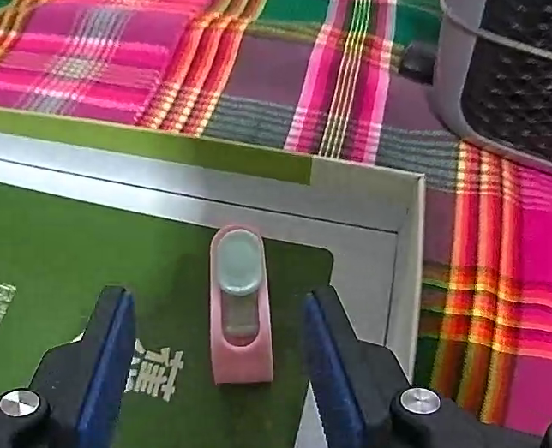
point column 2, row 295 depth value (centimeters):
17.7
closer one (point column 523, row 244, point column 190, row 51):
point column 523, row 244
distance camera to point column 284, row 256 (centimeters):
19.0
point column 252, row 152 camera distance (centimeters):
17.5
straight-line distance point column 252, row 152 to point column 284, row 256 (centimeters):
4.0
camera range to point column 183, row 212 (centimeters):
19.8
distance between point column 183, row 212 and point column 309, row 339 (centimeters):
9.9
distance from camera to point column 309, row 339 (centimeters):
11.4
